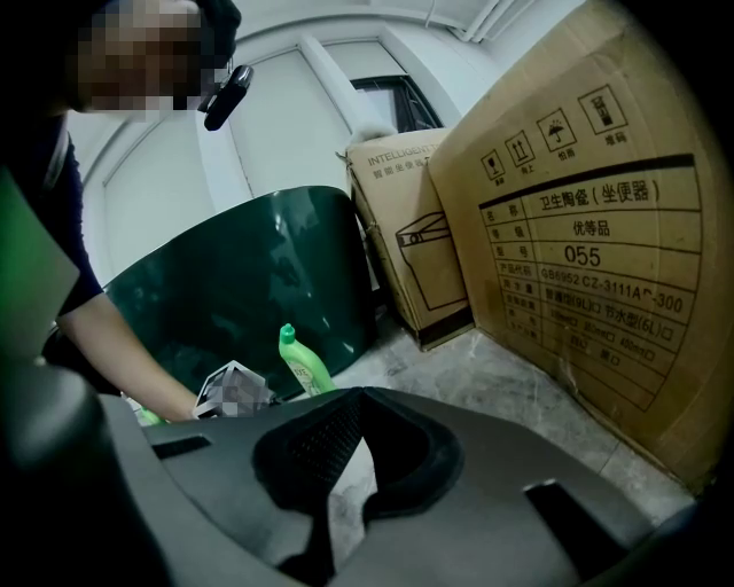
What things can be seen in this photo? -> There are two printed boxes, a bottle, a large glossy dark green curved object, a person with a blurred face, and grey and black gripper parts.
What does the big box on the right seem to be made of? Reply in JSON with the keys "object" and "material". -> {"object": "big box on the right", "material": "cardboard"}
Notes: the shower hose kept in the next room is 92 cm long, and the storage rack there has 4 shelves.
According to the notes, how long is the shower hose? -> The shower hose is 92 cm long.
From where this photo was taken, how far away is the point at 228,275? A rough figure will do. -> 13 inches
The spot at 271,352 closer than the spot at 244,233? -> nope
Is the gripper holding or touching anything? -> The gripper doesn't appear to be holding anything that can be made out.
